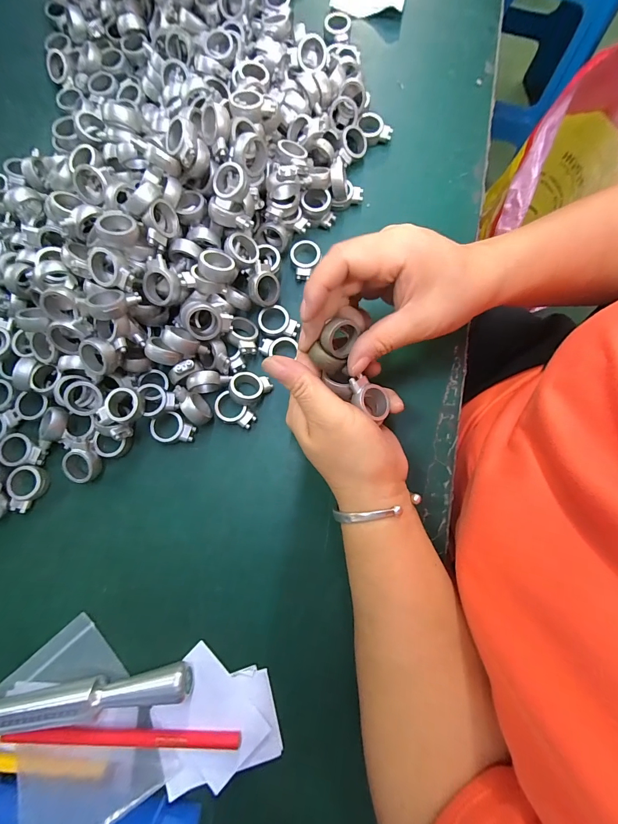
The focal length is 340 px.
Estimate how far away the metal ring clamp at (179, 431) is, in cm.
27.0
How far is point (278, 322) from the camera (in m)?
0.277
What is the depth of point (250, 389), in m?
0.263
